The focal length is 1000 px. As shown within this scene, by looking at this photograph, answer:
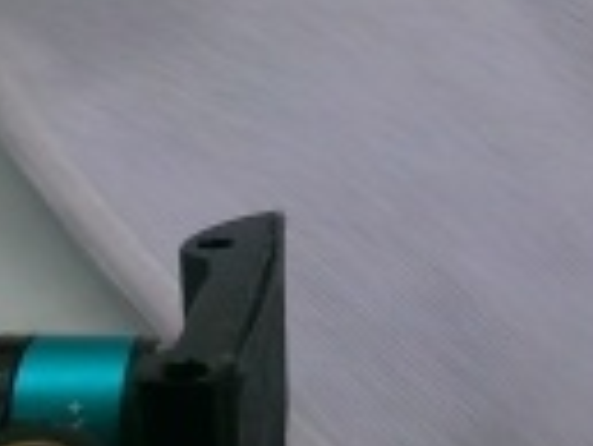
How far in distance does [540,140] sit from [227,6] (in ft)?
0.20

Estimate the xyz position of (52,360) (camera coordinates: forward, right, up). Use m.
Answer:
(0.082, -0.020, -0.011)

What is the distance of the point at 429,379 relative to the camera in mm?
150

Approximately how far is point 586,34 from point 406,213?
0.05 m

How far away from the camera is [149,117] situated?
0.17 metres

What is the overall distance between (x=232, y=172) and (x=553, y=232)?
0.179ft

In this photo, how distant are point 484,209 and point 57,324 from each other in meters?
0.07

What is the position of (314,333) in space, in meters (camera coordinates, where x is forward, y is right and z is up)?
(0.154, 0.003, -0.017)

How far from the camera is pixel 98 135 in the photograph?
0.563 feet

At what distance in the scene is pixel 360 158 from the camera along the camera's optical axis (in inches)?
6.69

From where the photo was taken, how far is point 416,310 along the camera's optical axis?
15.6 centimetres

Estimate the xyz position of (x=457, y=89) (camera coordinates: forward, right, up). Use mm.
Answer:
(178, 29, 24)

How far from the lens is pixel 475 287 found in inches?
6.23

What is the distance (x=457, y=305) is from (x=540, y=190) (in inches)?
1.06

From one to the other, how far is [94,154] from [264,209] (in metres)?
0.03

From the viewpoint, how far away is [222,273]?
9.0 centimetres

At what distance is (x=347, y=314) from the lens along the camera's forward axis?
0.16 metres

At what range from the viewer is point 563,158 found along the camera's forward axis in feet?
0.56
